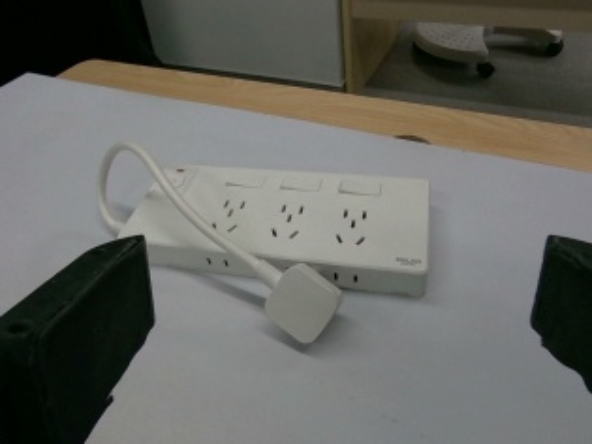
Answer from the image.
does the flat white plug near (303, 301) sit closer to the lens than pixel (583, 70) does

Yes

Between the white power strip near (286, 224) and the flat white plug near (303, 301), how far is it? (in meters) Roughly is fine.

0.07 meters

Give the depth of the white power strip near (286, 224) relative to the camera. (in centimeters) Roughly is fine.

28 centimeters

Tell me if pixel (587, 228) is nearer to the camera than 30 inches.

Yes

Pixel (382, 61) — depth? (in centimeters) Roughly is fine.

180 centimeters

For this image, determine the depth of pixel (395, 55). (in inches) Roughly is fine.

73 inches

